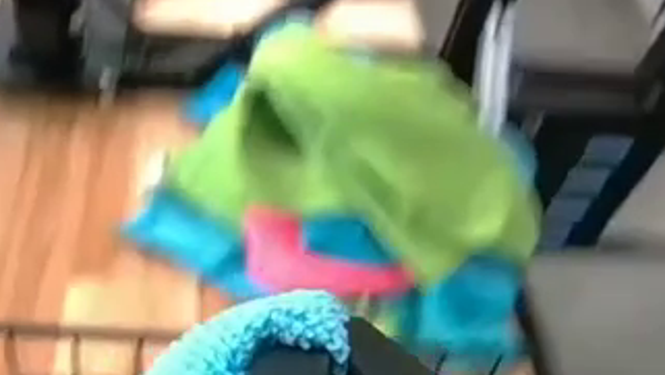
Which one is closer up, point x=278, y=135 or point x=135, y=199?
point x=278, y=135
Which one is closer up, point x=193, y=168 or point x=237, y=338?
point x=237, y=338
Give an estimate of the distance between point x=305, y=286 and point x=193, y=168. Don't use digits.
five inches
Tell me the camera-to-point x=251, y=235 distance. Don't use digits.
eighteen inches
